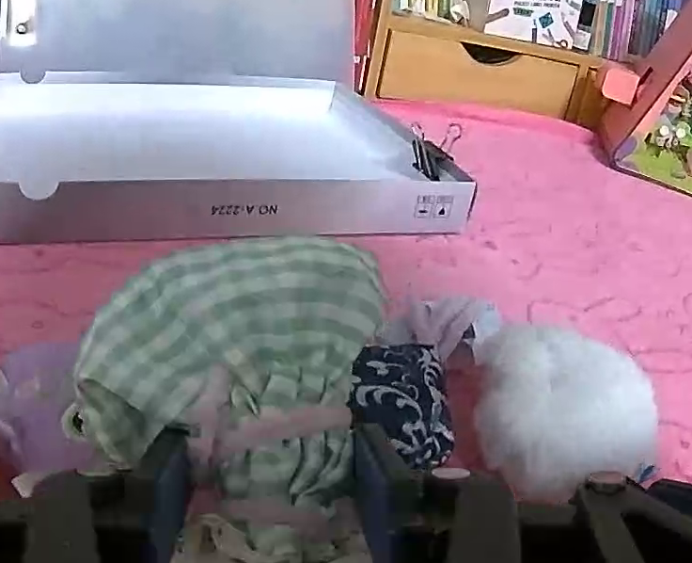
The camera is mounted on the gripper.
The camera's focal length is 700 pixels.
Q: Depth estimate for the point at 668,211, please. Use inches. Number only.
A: 23.8
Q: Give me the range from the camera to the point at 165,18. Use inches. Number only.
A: 21.6
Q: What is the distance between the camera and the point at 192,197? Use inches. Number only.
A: 14.1
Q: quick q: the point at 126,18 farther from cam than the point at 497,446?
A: Yes.
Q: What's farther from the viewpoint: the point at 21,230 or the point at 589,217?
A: point at 589,217
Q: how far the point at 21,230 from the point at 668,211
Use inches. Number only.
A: 21.4
